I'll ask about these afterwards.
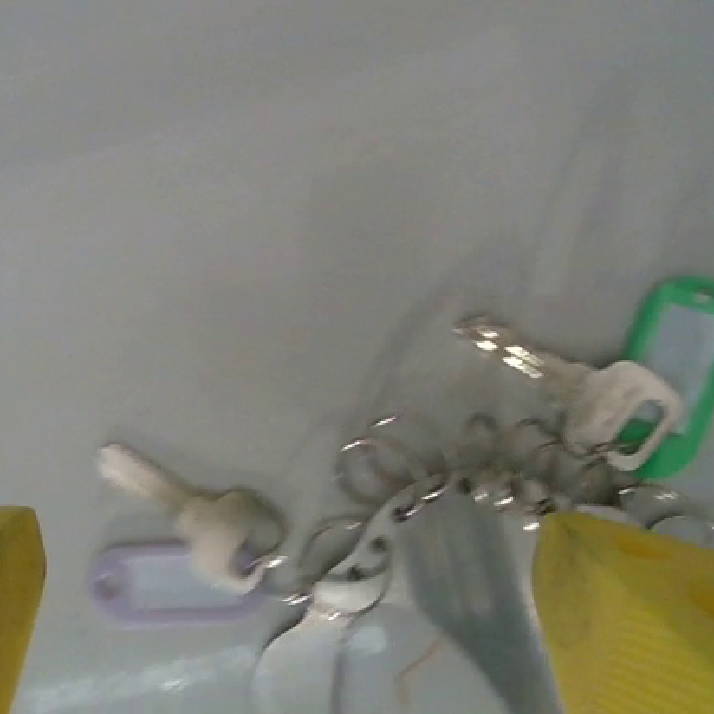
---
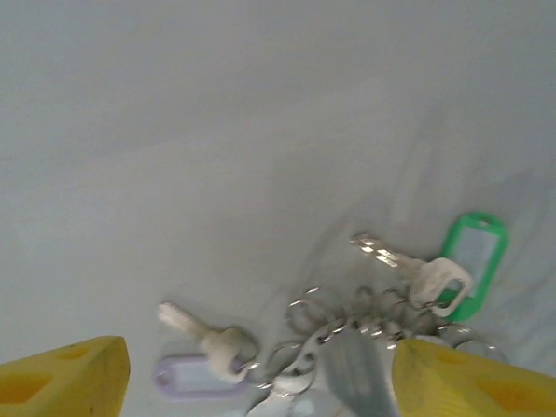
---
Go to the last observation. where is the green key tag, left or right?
right
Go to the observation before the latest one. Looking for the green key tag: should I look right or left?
right
